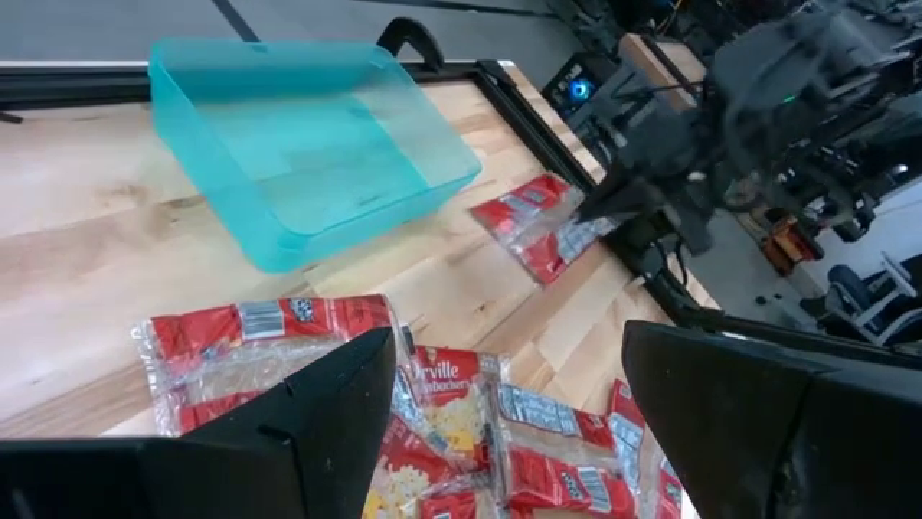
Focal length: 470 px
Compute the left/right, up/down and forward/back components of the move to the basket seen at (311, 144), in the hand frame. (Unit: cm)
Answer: Left 16.7 cm, up 0.8 cm, forward 38.9 cm.
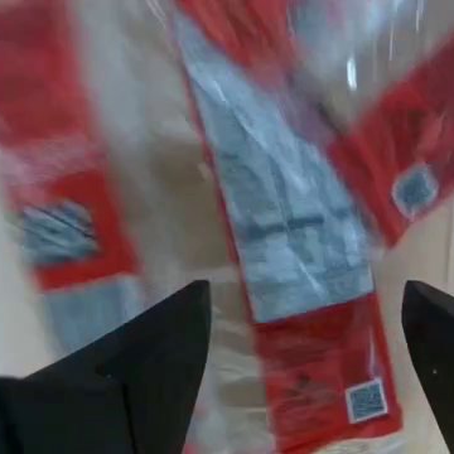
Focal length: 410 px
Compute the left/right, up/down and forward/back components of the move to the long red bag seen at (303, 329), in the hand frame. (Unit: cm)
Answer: Left 0.1 cm, down 1.3 cm, forward 0.5 cm.
